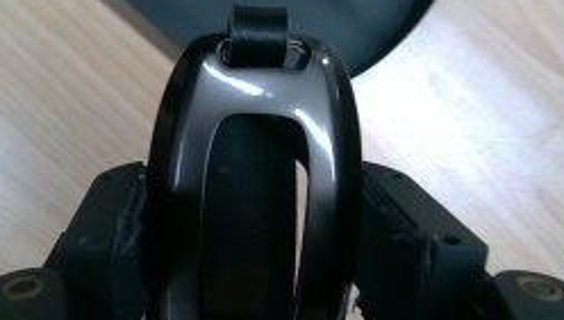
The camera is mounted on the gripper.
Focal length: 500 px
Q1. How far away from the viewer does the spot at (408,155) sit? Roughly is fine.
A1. approximately 12 in

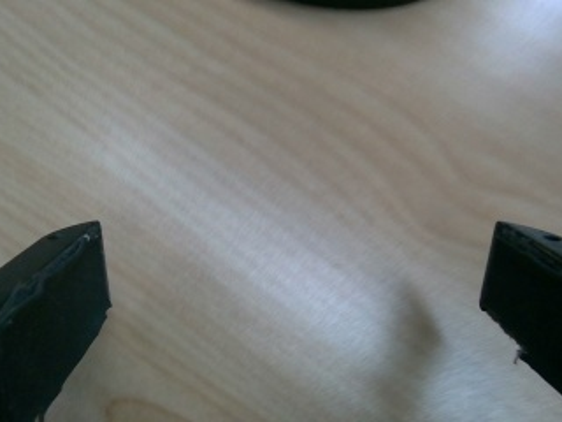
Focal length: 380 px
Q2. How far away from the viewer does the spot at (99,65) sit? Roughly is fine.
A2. approximately 6 in

